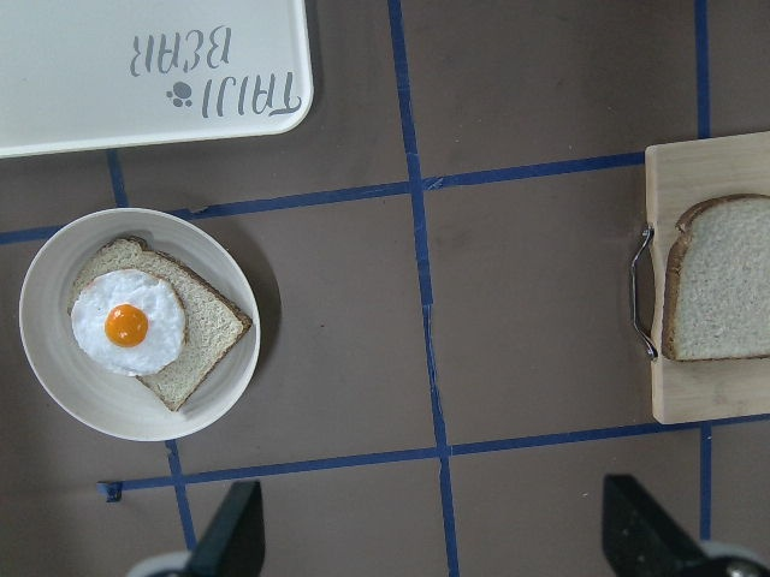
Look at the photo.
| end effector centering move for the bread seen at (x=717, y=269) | right by 254 mm / up by 47 mm |
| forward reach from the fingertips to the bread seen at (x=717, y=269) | 293 mm |
